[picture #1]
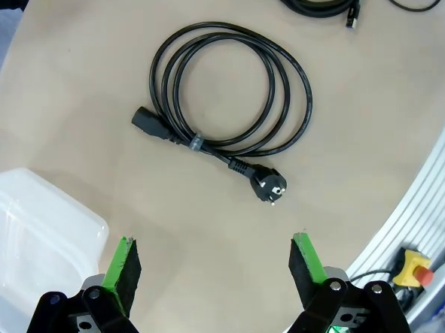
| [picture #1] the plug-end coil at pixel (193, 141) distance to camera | 301 mm |
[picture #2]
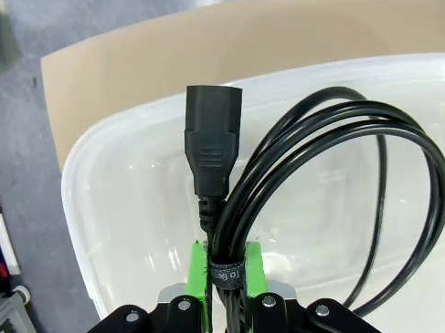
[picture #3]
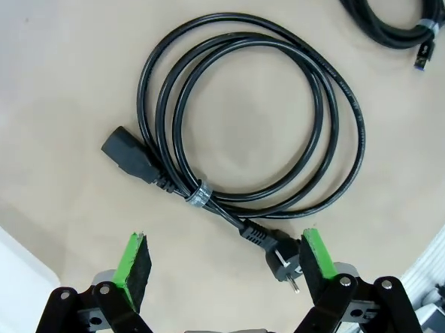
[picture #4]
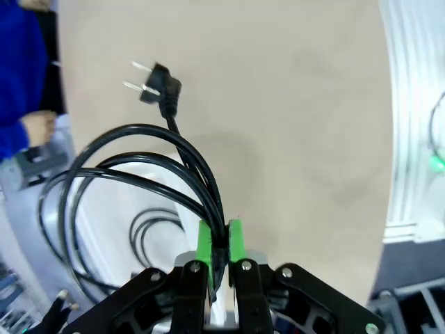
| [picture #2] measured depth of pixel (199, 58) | 256 mm |
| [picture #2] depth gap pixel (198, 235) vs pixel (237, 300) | 120 mm |
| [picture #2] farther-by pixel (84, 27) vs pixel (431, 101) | 860 mm |
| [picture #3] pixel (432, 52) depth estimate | 183 mm |
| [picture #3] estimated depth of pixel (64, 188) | 201 mm |
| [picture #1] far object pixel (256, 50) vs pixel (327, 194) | pixel (327, 194) |
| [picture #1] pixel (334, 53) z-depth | 287 mm |
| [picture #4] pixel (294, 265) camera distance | 105 mm |
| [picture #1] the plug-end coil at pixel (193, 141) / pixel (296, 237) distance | 192 mm |
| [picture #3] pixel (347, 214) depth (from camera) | 239 mm |
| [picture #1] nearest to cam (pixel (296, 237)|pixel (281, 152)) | pixel (296, 237) |
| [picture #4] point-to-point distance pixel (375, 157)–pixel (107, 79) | 476 mm |
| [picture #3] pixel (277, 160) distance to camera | 215 mm |
